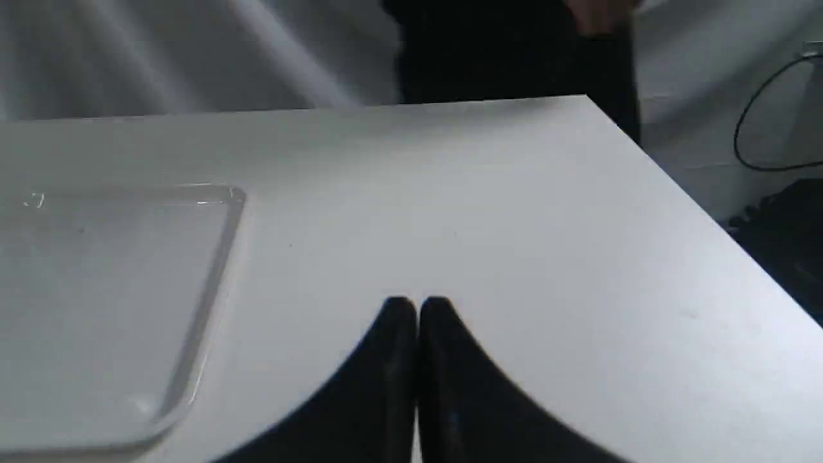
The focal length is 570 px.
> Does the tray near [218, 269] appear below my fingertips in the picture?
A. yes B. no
B. no
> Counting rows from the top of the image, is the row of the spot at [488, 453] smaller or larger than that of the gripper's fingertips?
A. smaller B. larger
B. larger
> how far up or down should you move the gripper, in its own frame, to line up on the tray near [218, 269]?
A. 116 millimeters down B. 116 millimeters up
A. 116 millimeters down
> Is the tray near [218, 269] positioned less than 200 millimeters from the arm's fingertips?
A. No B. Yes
A. No
